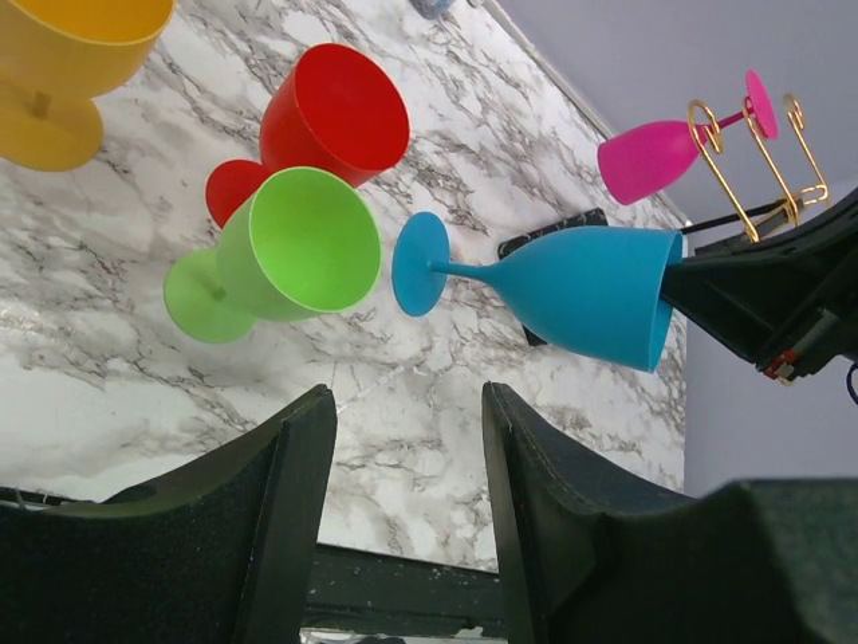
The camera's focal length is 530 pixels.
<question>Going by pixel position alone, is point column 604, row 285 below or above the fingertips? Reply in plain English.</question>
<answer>Point column 604, row 285 appears above the fingertips in the picture.</answer>
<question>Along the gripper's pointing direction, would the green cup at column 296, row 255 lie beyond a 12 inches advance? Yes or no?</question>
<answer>No.</answer>
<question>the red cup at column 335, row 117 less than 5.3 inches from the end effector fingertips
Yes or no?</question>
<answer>No.</answer>
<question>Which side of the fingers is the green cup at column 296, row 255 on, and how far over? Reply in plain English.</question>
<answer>From here, 3.3 inches left.</answer>
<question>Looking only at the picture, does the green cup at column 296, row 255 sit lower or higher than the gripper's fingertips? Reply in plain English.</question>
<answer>In the picture, the green cup at column 296, row 255 appears higher than the gripper's fingertips.</answer>
